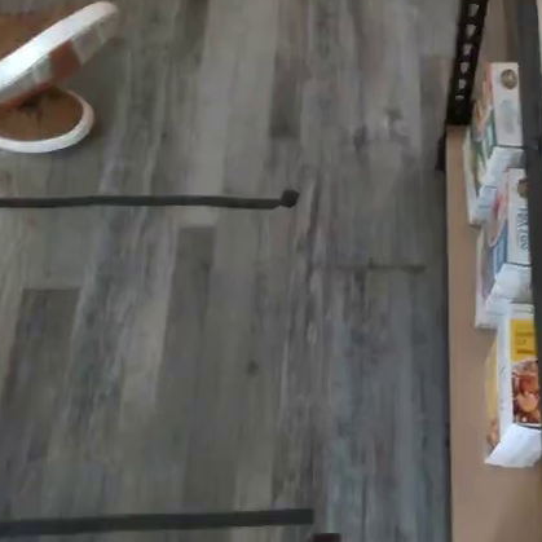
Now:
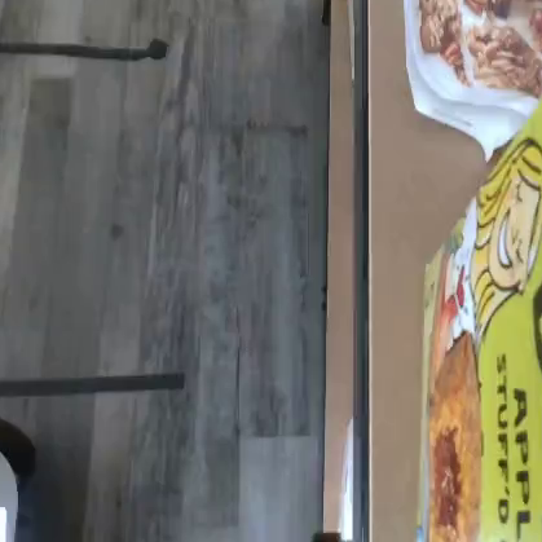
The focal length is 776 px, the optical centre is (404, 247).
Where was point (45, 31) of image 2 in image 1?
[191, 184]
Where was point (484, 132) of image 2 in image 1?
out of view
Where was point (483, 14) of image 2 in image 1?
out of view
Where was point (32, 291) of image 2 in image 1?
[176, 426]
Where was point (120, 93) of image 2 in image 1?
[256, 239]
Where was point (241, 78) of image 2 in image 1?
[363, 222]
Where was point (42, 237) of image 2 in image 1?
[185, 374]
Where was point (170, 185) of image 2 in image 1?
[300, 323]
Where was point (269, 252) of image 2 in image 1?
[392, 387]
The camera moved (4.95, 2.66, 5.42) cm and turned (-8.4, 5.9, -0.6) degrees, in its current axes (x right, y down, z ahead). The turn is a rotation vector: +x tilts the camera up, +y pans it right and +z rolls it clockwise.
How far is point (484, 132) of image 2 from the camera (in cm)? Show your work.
In image 1: out of view, so can't triangulate
Depth by eye ~ 29.5 cm
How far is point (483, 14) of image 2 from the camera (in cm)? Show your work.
In image 1: out of view, so can't triangulate
Depth by eye ~ 24.5 cm
